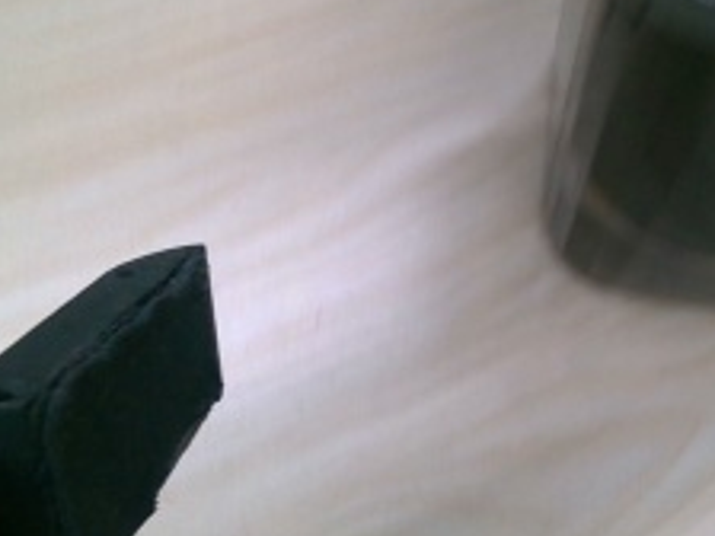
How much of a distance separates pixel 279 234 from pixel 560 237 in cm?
9.2

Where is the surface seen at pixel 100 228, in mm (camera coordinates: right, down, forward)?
(-81, -13, 237)

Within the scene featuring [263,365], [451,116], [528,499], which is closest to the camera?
[528,499]

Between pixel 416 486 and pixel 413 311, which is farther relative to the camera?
pixel 413 311

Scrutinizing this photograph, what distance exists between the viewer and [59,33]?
280mm

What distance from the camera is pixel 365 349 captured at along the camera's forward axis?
0.697ft

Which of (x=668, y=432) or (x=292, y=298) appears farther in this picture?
(x=292, y=298)

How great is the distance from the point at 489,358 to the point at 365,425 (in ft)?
0.138

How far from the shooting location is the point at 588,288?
8.60 inches

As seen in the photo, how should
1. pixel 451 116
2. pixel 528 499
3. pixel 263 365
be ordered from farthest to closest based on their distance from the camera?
pixel 451 116, pixel 263 365, pixel 528 499

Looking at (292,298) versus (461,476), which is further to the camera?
(292,298)

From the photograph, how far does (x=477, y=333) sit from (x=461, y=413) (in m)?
0.026

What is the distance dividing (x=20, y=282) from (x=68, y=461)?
0.177m

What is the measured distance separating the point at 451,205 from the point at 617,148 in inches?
3.14

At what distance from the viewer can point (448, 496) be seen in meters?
0.191

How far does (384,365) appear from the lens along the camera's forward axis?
0.210 meters

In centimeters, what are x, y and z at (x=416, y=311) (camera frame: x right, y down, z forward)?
(1.9, 1.3, 21.8)

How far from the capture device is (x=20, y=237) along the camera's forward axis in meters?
0.236

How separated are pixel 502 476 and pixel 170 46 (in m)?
0.200

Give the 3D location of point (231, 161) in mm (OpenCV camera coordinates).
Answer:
(-42, -37, 248)

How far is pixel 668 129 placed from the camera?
14.6 cm

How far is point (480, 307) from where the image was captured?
0.217 meters

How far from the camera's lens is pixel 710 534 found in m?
0.181
